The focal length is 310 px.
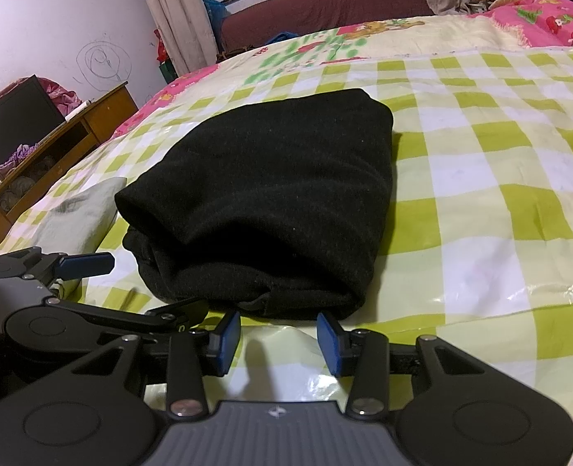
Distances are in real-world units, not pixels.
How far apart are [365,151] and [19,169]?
149.4cm

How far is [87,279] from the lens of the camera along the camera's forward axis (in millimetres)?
309

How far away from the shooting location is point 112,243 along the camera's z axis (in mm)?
353

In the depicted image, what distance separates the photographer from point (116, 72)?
74.05 inches

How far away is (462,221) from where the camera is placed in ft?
0.644

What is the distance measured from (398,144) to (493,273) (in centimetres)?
18.2

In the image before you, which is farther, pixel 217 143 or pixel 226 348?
pixel 217 143

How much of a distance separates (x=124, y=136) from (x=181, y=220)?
35.56 inches

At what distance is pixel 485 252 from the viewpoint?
17.0 centimetres

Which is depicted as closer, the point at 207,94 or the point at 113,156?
the point at 113,156

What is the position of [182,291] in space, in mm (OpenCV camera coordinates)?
(-77, 43, 215)

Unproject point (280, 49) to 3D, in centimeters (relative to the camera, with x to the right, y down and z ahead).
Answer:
(-1.6, -69.7, 102.0)

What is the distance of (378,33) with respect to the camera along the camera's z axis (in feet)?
2.499

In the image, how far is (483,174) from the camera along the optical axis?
22.0 centimetres

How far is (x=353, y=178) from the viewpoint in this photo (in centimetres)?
22.9

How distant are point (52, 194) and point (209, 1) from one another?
212.0 cm

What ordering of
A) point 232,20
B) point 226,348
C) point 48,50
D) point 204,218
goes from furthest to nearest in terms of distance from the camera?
point 232,20 → point 48,50 → point 204,218 → point 226,348
